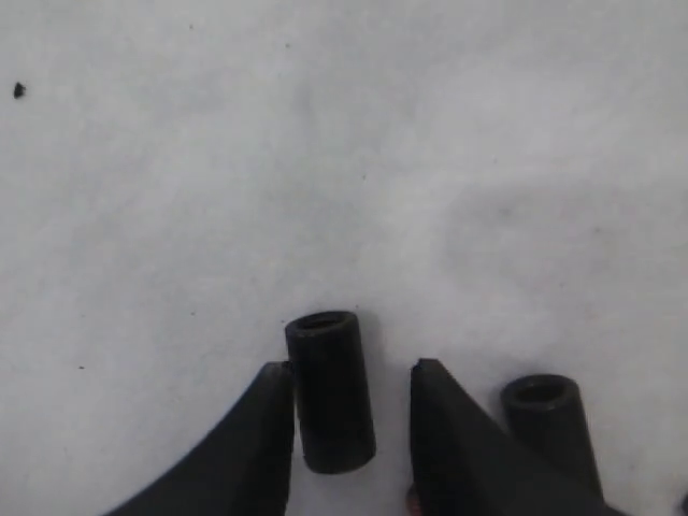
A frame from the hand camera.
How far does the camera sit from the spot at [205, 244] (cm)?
The range from the camera to the spot at [205, 244] is 13.1 cm.

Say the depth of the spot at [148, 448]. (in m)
The estimated depth of the spot at [148, 448] from the camera is 0.143 m.

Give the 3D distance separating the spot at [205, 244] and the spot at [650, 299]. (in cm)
The vector from the spot at [205, 244] to the spot at [650, 299] has a length of 11.0 cm.

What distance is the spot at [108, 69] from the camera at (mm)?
From the viewpoint of this photo, the spot at [108, 69] is 125 mm away.

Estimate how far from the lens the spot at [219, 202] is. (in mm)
From the viewpoint of this photo, the spot at [219, 202] is 129 mm away.

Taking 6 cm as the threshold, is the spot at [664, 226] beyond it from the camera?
Yep

